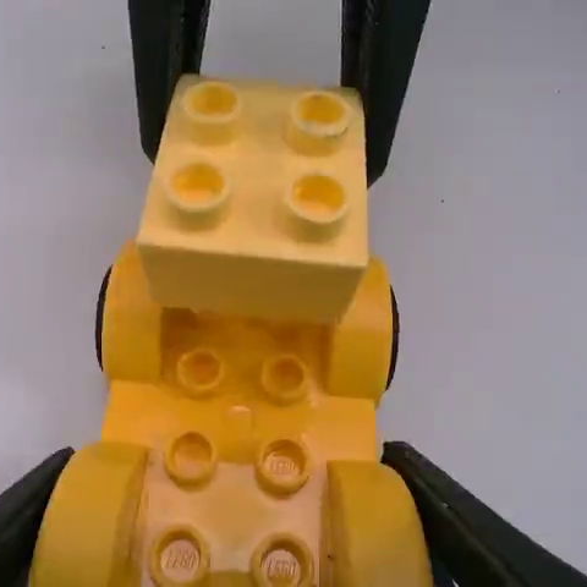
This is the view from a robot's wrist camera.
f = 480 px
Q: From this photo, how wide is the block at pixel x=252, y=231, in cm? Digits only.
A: 3.2
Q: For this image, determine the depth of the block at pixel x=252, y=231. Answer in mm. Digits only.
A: 67
